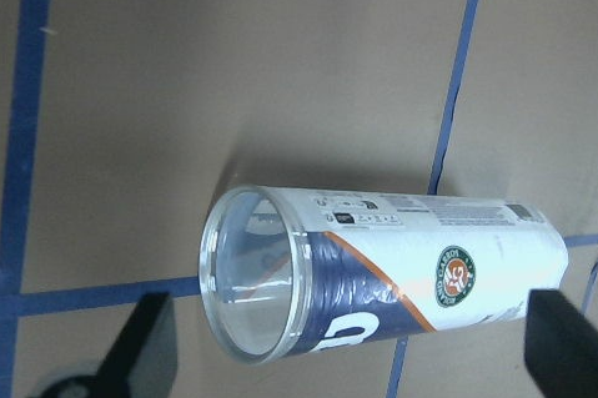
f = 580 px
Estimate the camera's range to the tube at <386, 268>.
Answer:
It's 9.8 inches away.
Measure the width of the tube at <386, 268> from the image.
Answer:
My estimate is 2.6 inches.
